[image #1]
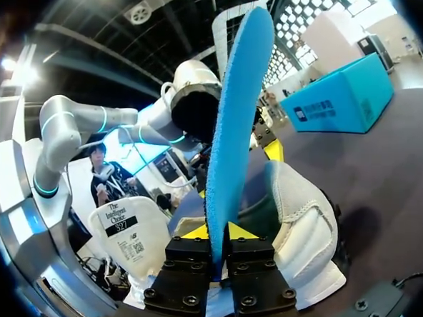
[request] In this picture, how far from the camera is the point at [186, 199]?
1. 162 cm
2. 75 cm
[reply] 2. 75 cm
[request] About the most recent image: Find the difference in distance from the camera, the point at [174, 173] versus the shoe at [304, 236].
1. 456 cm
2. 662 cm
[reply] 1. 456 cm
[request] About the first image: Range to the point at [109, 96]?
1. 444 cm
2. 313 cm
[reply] 1. 444 cm
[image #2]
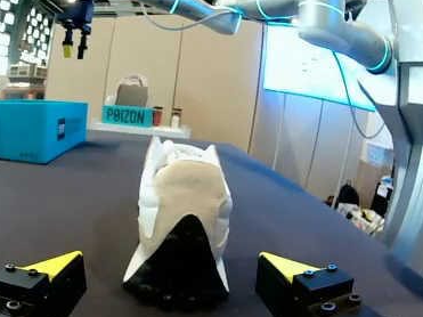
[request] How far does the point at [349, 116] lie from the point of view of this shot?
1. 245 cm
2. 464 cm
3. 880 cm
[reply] 1. 245 cm
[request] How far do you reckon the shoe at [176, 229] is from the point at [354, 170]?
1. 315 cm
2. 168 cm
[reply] 1. 315 cm
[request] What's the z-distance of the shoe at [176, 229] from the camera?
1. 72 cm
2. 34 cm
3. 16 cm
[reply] 3. 16 cm
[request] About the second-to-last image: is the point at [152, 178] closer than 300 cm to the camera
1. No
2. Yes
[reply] 1. No
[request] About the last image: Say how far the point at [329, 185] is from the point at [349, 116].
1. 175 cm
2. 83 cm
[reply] 2. 83 cm
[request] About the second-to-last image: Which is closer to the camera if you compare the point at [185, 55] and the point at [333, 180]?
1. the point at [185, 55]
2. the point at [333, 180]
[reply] 2. the point at [333, 180]
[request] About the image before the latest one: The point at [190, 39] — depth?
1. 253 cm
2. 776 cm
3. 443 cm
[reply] 3. 443 cm
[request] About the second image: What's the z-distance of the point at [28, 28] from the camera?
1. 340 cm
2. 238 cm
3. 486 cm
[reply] 3. 486 cm
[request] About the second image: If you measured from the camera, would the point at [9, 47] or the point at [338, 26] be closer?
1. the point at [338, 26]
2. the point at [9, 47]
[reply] 1. the point at [338, 26]
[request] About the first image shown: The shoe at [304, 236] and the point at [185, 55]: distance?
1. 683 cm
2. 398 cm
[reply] 1. 683 cm
